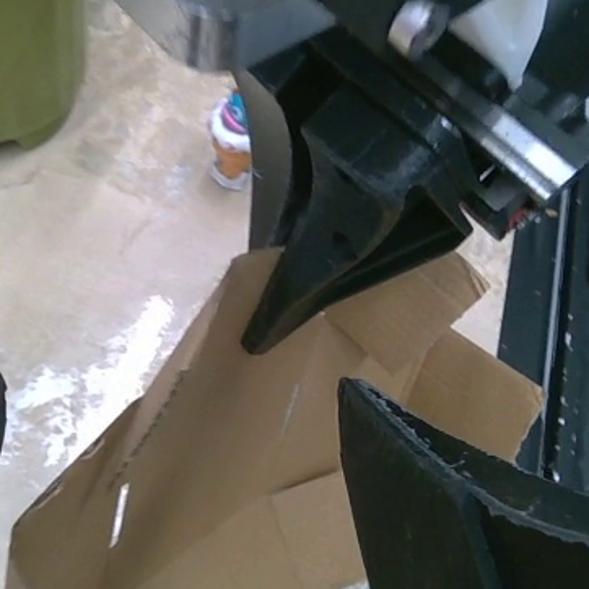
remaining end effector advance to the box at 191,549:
3 cm
